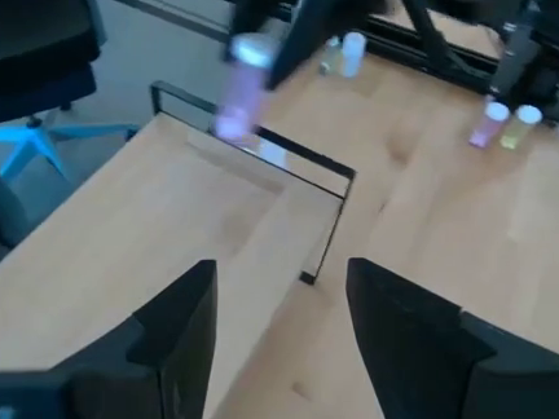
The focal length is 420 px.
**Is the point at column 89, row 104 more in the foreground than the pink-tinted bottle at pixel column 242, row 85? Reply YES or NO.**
NO

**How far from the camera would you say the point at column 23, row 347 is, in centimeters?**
26.3 cm, roughly.

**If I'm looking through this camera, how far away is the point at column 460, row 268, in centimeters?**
It's roughly 50.0 cm from the lens.

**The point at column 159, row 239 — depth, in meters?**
That's 0.322 m.

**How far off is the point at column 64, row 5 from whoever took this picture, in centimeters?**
The point at column 64, row 5 sits about 106.8 cm away.

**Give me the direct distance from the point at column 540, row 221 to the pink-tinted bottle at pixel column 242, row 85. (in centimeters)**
roughly 47.7 cm

